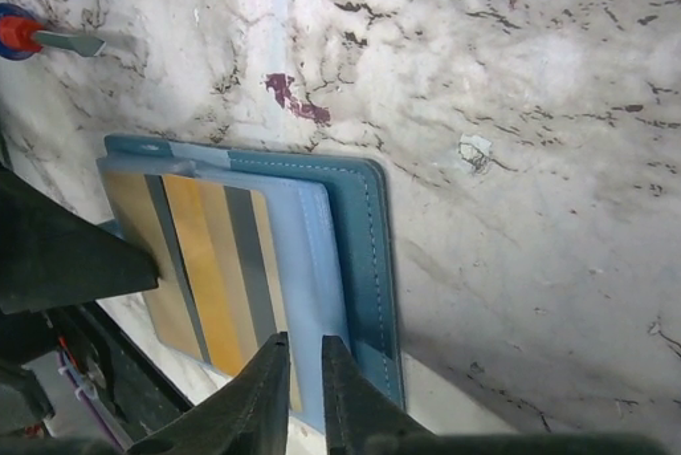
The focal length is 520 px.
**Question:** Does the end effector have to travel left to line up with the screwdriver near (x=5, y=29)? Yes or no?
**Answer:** yes

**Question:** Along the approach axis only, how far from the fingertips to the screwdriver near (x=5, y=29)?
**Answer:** 5.7 inches

